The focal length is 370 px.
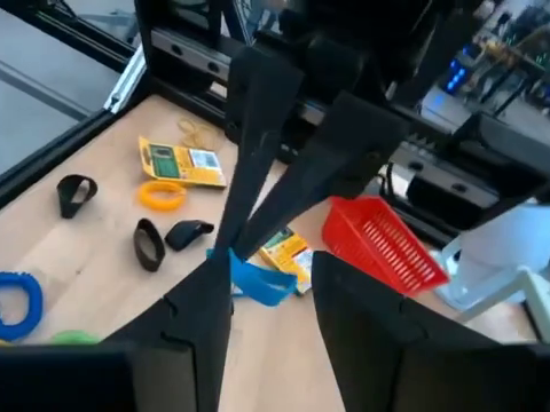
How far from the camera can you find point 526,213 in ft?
1.529

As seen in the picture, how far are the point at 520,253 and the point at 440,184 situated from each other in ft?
1.294

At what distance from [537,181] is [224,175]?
1.312 ft

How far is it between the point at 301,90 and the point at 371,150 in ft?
0.121

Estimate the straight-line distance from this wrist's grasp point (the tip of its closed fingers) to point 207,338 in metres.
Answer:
0.044

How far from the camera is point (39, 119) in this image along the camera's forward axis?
1.515 metres

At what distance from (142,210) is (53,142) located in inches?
5.20

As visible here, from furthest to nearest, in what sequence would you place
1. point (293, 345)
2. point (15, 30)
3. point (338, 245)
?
point (15, 30) > point (338, 245) > point (293, 345)

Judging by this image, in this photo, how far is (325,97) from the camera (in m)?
0.154

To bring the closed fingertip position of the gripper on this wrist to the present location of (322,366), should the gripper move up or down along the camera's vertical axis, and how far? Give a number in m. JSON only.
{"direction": "down", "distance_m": 0.142}

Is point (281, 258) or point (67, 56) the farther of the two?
point (67, 56)

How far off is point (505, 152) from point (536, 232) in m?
0.386

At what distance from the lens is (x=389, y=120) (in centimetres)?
14.3

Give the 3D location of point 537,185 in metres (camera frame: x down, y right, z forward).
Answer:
(-0.008, 0.108, 0.163)

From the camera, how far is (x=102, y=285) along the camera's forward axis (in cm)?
31.7

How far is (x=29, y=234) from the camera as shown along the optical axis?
0.315 m

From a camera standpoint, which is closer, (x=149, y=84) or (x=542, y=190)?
(x=542, y=190)

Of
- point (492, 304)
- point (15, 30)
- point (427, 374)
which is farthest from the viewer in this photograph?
point (15, 30)

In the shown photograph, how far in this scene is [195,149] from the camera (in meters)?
0.529

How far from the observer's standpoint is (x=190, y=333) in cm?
6.0

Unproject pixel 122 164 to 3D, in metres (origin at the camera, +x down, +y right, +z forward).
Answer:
(-0.051, -0.186, 0.435)

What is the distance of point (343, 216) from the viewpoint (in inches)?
19.25

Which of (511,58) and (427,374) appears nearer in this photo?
(427,374)

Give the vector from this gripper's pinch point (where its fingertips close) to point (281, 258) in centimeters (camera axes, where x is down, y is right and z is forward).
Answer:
(4.3, 0.6, 33.2)

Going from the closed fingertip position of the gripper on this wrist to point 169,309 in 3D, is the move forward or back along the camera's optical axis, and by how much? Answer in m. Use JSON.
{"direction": "back", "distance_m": 0.042}

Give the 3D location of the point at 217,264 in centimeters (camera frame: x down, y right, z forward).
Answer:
(1.5, -1.5, 9.2)

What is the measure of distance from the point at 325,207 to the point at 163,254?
30.0cm
